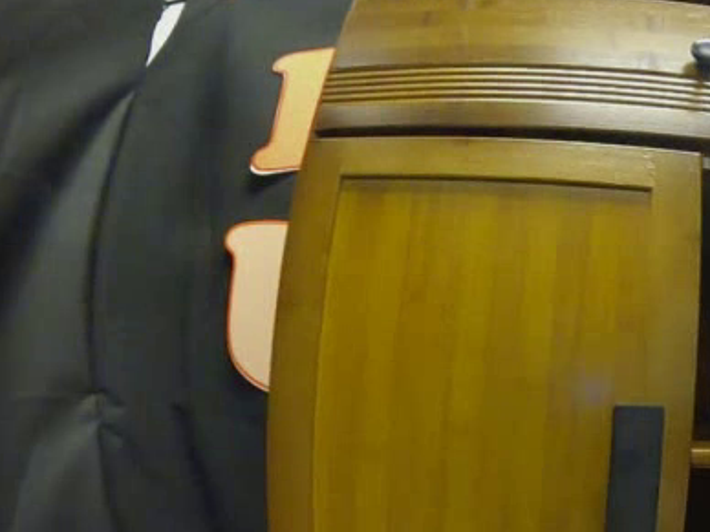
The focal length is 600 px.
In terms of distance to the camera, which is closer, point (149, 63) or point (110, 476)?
point (110, 476)

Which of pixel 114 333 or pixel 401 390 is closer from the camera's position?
pixel 401 390

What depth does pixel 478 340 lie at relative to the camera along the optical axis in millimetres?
368

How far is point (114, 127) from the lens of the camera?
1087mm

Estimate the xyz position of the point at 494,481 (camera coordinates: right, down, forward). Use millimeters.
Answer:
(84, 158, 346)

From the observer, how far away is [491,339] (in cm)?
36.5

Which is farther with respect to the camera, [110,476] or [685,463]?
[110,476]

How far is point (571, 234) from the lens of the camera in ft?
1.19

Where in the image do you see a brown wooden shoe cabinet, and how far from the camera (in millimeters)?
[659,92], 367 millimeters

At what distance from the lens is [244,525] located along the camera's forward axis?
98.0cm

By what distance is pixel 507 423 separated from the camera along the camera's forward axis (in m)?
0.35

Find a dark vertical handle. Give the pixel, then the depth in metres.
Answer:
(632,512), 0.280 metres

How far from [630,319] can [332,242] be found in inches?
8.31

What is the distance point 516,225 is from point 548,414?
0.14m

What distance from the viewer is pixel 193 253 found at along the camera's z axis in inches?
42.79

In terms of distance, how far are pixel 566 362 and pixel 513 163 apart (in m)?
0.16

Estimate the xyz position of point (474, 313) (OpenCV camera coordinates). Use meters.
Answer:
(0.077, 0.035, 0.372)

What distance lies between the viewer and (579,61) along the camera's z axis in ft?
1.29
